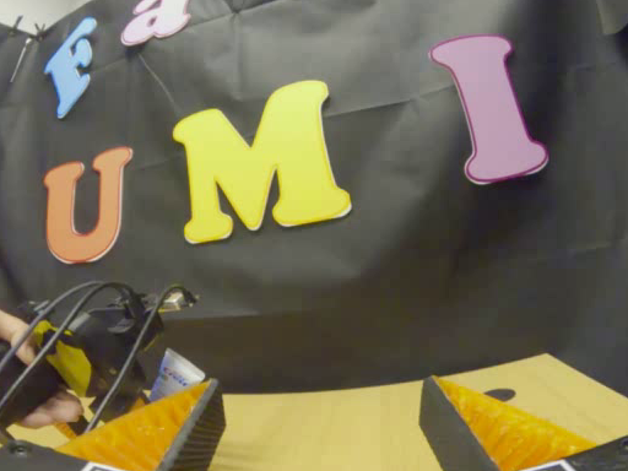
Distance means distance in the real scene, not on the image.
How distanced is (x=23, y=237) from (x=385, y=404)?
108.6 cm

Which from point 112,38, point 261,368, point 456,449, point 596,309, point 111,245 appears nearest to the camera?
point 456,449

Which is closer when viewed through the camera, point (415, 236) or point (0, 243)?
point (415, 236)

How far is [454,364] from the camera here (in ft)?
2.137

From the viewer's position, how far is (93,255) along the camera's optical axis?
2.868ft

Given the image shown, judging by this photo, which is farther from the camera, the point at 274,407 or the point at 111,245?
the point at 111,245

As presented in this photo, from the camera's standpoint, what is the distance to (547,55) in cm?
55.5

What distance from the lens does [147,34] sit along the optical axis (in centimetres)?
93.1

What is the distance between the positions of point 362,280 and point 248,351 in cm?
27.6

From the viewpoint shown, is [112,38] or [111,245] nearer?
[111,245]

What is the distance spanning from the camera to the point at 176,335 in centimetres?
76.0

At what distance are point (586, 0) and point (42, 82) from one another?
1.644 meters

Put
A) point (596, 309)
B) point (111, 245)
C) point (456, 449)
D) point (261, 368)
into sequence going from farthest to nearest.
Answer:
point (111, 245) > point (261, 368) > point (596, 309) > point (456, 449)

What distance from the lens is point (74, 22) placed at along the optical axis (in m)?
1.070

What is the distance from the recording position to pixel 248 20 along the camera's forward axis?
0.837 m

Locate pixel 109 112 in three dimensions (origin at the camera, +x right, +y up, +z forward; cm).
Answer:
(-57.2, 37.8, 94.1)

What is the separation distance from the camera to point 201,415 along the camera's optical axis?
0.393ft

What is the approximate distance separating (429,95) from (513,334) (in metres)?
0.512

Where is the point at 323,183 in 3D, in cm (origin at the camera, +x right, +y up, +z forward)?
(1.7, 11.0, 73.0)

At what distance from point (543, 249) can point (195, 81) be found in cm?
85.5

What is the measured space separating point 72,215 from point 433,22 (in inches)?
40.41

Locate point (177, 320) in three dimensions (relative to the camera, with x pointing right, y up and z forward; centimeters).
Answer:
(-28.0, -20.2, 76.1)

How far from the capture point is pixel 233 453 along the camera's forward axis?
460 millimetres
